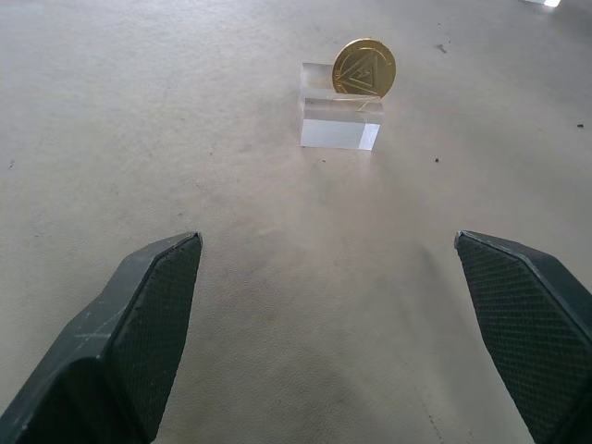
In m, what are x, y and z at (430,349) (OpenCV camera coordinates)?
(0.037, 0.035, 0.102)

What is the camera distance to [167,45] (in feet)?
0.586

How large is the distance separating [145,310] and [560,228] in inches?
5.52

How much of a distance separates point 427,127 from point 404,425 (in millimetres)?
122

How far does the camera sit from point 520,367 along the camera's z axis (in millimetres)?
73

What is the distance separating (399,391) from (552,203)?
10.0cm

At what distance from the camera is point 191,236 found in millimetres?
101

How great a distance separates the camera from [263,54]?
0.600 ft

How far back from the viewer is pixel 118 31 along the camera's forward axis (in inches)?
7.16

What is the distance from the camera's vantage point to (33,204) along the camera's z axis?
0.389 ft

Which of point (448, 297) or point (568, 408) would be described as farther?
point (448, 297)

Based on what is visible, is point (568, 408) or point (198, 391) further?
point (198, 391)

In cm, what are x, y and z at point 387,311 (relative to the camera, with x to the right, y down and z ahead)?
(2.7, 2.6, 10.8)

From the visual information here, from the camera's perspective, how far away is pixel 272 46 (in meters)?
0.188

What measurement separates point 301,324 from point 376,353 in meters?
0.022

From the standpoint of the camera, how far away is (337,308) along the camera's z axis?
10.7 cm

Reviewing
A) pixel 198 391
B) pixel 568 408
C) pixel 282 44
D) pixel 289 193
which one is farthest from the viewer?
pixel 282 44

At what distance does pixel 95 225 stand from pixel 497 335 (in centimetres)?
11.8

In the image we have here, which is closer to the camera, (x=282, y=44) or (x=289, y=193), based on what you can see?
(x=289, y=193)

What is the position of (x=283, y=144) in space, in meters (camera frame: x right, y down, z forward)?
(-0.005, -0.032, 0.147)

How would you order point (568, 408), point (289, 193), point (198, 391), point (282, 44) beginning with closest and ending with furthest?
point (568, 408) < point (198, 391) < point (289, 193) < point (282, 44)

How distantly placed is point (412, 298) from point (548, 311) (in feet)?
0.156

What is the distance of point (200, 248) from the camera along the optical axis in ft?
0.354
